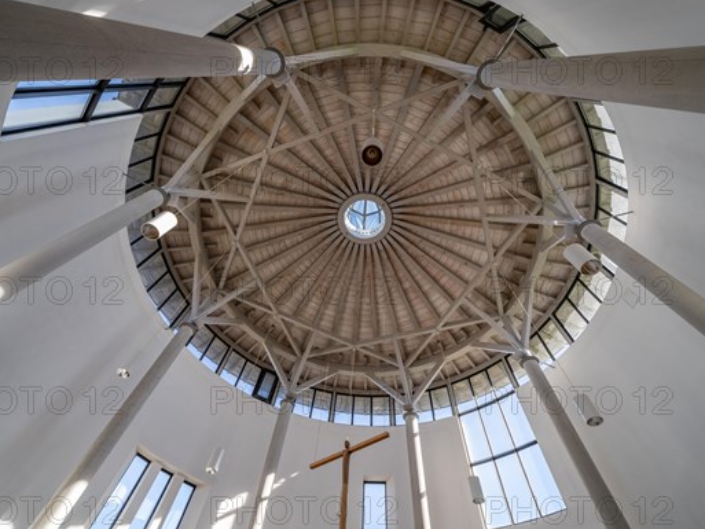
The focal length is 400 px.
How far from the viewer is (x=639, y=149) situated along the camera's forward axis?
1029 centimetres

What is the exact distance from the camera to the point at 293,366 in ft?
68.7

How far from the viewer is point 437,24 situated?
41.5 feet

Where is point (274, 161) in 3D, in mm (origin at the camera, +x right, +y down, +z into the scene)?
(-3389, -4468, 17090)

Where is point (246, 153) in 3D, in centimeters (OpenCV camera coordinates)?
(-440, -464, 1641)

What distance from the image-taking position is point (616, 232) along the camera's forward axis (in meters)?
14.0

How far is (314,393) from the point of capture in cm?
2126

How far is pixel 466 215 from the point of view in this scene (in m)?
17.9

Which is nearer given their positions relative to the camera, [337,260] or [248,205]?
[248,205]

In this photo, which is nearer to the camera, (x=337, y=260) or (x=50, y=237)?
(x=50, y=237)

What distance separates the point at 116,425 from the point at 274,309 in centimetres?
791

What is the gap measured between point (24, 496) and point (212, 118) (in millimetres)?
12868

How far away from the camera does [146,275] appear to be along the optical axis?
1690cm

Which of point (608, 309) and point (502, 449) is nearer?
point (608, 309)

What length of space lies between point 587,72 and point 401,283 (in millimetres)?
14650

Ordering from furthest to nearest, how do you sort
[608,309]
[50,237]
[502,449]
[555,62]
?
[502,449], [608,309], [50,237], [555,62]

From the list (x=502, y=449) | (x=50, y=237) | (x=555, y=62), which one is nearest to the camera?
(x=555, y=62)

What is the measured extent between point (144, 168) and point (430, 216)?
1198 centimetres

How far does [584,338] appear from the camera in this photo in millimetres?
15200

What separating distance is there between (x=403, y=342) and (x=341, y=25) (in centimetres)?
1469

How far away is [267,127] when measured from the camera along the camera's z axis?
52.6ft

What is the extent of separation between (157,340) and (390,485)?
1153 cm

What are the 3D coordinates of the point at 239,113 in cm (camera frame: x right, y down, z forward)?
(-441, -592, 1539)
